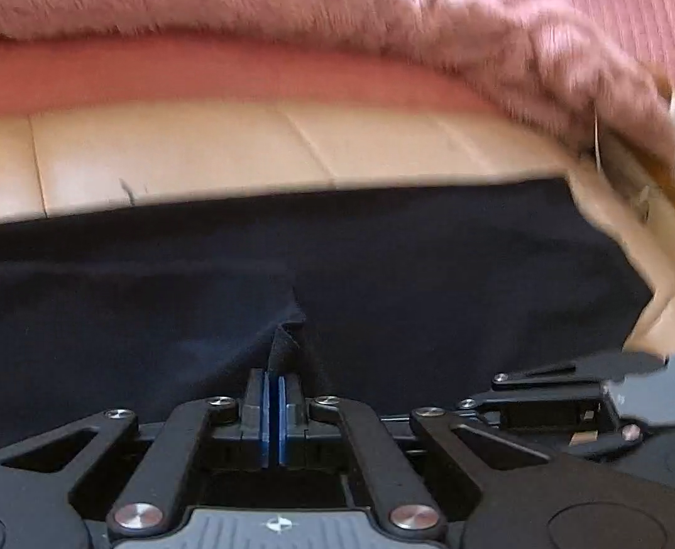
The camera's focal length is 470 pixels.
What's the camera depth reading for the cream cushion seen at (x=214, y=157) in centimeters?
About 31.6 centimeters.

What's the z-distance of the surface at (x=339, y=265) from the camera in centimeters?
That's 28.5 centimeters.

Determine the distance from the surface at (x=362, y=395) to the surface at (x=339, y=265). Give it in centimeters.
I get 8.4 centimeters.

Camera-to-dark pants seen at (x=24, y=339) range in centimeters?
The camera is 17.2 centimeters from the dark pants seen at (x=24, y=339).

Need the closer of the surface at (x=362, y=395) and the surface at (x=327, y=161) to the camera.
The surface at (x=362, y=395).

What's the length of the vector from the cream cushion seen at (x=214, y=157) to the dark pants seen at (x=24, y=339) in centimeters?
I'd say 18.9 centimeters.

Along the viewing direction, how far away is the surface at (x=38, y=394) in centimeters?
Roughly 16.3 centimeters.

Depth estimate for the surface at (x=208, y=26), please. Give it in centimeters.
Around 37.2 centimeters.

